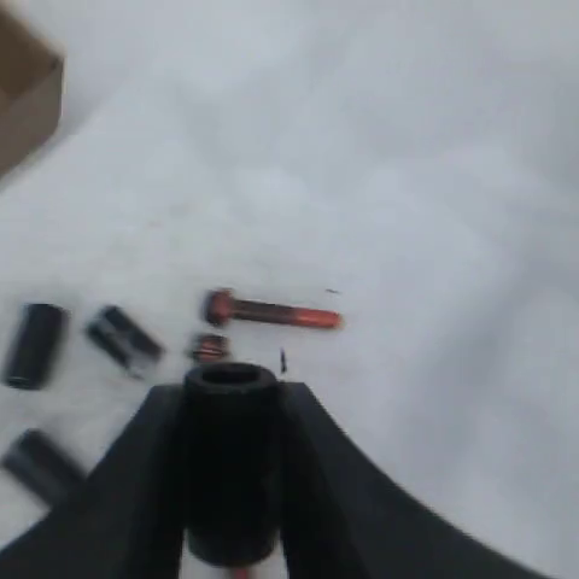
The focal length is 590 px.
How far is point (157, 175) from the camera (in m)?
0.290
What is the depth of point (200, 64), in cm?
31.5
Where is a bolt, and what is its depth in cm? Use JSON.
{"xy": [223, 308], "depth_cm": 27.5}
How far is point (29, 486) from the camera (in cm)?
22.9
